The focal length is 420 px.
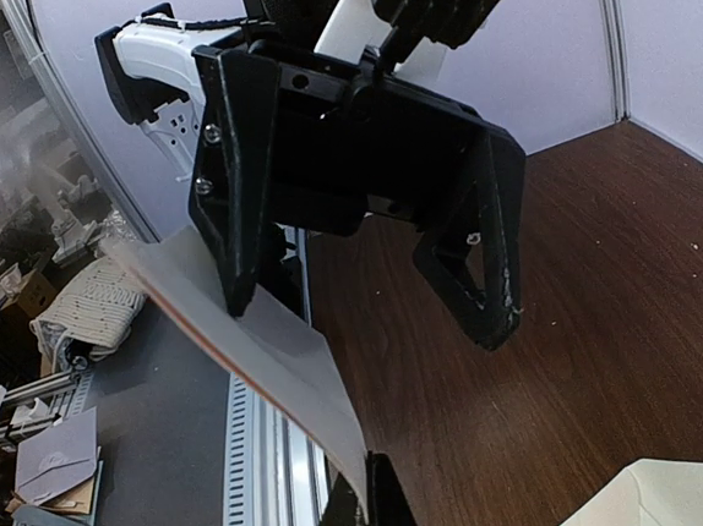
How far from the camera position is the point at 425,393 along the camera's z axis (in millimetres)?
434

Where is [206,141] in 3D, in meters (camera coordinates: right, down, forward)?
(-0.050, -0.041, 0.132)

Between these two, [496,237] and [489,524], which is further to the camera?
[489,524]

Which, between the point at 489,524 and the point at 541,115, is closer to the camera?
the point at 489,524

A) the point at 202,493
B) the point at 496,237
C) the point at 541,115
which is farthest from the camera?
the point at 541,115

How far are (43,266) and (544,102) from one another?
357.7 centimetres

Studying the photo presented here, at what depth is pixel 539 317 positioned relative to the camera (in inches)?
17.71

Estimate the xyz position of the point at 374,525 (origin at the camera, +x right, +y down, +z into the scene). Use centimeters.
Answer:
(0.4, 4.9, 6.7)

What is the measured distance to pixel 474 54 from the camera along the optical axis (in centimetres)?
64.1

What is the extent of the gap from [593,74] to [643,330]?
1.888 feet

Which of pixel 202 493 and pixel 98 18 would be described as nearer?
pixel 202 493

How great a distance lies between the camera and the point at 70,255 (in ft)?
3.77

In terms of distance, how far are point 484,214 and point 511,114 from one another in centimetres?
68.8

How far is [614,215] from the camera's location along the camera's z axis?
1.693 ft

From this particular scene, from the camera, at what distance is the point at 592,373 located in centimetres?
37.0

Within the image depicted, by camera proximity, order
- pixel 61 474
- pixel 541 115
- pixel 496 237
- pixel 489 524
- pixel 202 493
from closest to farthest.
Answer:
1. pixel 496 237
2. pixel 489 524
3. pixel 202 493
4. pixel 61 474
5. pixel 541 115

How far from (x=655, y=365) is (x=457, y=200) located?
35.3 cm

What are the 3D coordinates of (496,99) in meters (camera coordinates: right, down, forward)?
(0.268, -0.301, 0.696)

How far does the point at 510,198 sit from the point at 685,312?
0.41m

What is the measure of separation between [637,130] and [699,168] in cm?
17.2

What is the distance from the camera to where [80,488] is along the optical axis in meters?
0.45

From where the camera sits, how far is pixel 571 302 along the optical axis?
44.5cm

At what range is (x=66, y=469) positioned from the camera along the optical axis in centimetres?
47.4
